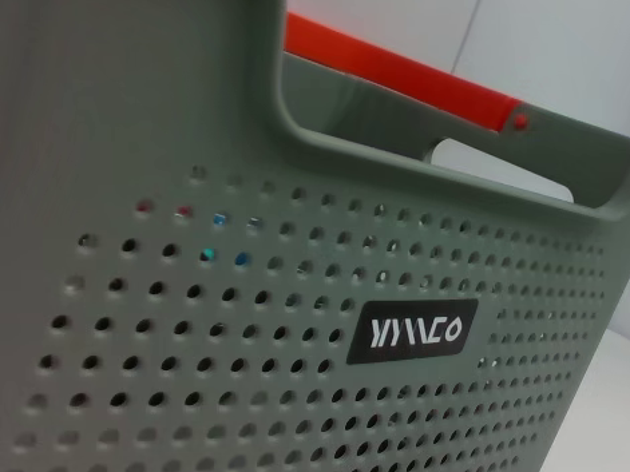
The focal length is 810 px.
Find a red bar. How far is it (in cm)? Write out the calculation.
Pixel: (403, 72)
Opposite edges: (392, 90), (405, 58)
Apparent span = sqrt((405 - 392)^2 + (90 - 58)^2) = 35 px
Physical span ≈ 2.3 cm
Depth = focal length * physical span / apparent span = 810 * 2.3 / 35 = 53.2 cm
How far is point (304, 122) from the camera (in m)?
0.515
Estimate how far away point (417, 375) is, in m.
0.282
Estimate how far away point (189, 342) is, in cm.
21.3
